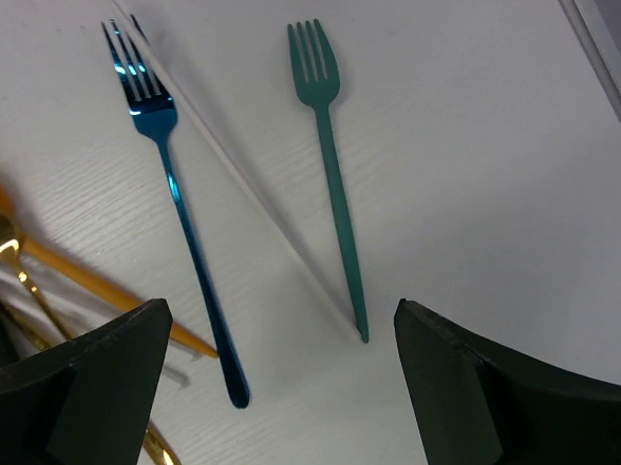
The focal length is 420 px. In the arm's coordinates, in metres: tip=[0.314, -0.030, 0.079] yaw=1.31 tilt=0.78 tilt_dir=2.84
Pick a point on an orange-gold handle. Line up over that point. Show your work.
Orange-gold handle: pixel (110, 292)
Spot straight below the gripper: (277, 277)
Error right in the image ≈ -0.091 m
Error up in the image ≈ -0.007 m
Image right, in the arm's axes = (cos(yaw), sin(yaw)) = (cos(1.31), sin(1.31)) = (0.258, 0.966)
Image up, in the arm's axes = (-sin(yaw), cos(yaw)) = (-0.966, 0.258)
Move = error right × image right + error up × image up = -0.091 × (0.258, 0.966) + (-0.007) × (-0.966, 0.258) = (-0.017, -0.090) m
Goal = tip + move = (0.314, -0.030) + (-0.017, -0.090) = (0.297, -0.120) m
Distance to move = √((-0.017)² + (-0.090)²) = 0.092 m
Lined up before moving (within 0.02 m)? 0.092 ≥ 0.02, so no
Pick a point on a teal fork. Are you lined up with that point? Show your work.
Teal fork: pixel (312, 58)
Spot straight below the gripper: (277, 277)
Error right in the image ≈ 0.019 m
Error up in the image ≈ 0.115 m
Image right, in the arm's axes = (cos(yaw), sin(yaw)) = (cos(1.31), sin(1.31)) = (0.258, 0.966)
Image up, in the arm's axes = (-sin(yaw), cos(yaw)) = (-0.966, 0.258)
Move = error right × image right + error up × image up = 0.019 × (0.258, 0.966) + 0.115 × (-0.966, 0.258) = (-0.106, 0.048) m
Goal = tip + move = (0.314, -0.030) + (-0.106, 0.048) = (0.208, 0.018) m
Distance to move = √((-0.106)² + 0.048²) = 0.116 m
Lined up (within 0.02 m)? 0.116 ≥ 0.02, so no
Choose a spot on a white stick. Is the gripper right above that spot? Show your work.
White stick: pixel (267, 213)
Spot straight below the gripper: (277, 277)
Error right in the image ≈ -0.005 m
Error up in the image ≈ 0.035 m
Image right, in the arm's axes = (cos(yaw), sin(yaw)) = (cos(1.31), sin(1.31)) = (0.258, 0.966)
Image up, in the arm's axes = (-sin(yaw), cos(yaw)) = (-0.966, 0.258)
Move = error right × image right + error up × image up = -0.005 × (0.258, 0.966) + 0.035 × (-0.966, 0.258) = (-0.035, 0.004) m
Goal = tip + move = (0.314, -0.030) + (-0.035, 0.004) = (0.279, -0.026) m
Distance to move = √((-0.035)² + 0.004²) = 0.035 m
Lined up (within 0.02 m)? 0.035 ≥ 0.02, so no
